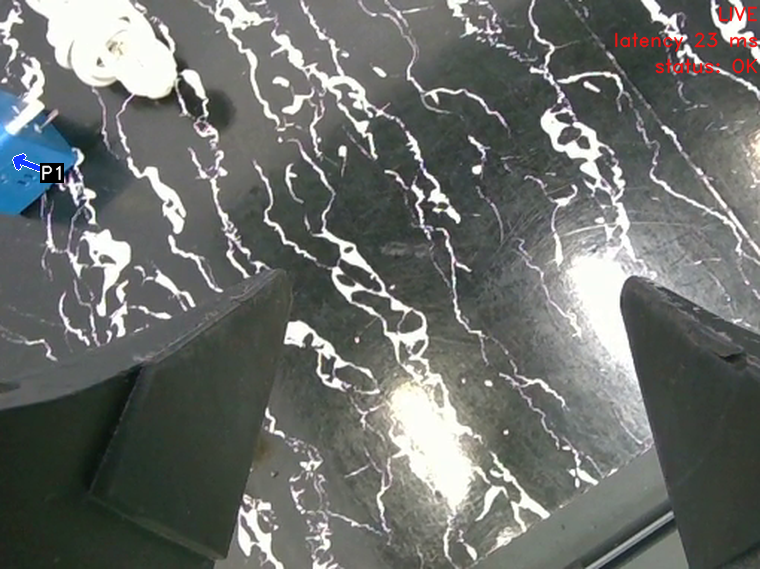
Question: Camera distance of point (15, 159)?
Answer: Roughly 0.362 m from the viewpoint.

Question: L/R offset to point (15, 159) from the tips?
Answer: 0.282 m left, roughly.

